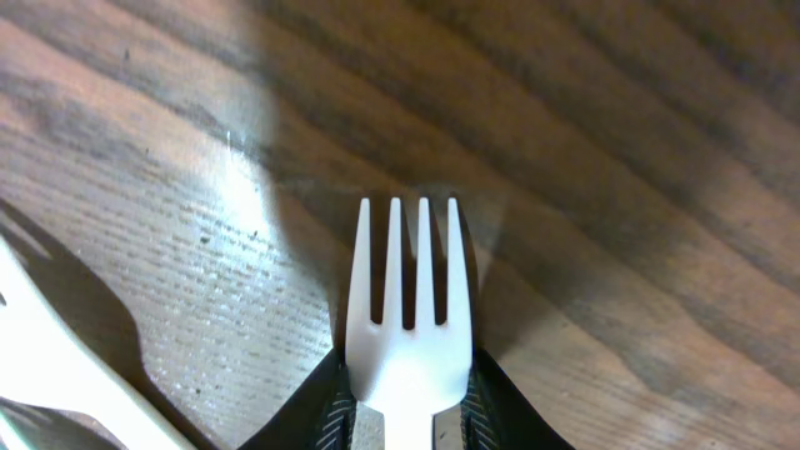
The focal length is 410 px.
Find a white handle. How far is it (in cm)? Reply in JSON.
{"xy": [406, 429], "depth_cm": 10.2}
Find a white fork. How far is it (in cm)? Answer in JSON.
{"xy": [409, 364], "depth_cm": 8.7}
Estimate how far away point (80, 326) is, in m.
0.091
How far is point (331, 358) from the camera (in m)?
0.085
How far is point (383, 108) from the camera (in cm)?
6.5
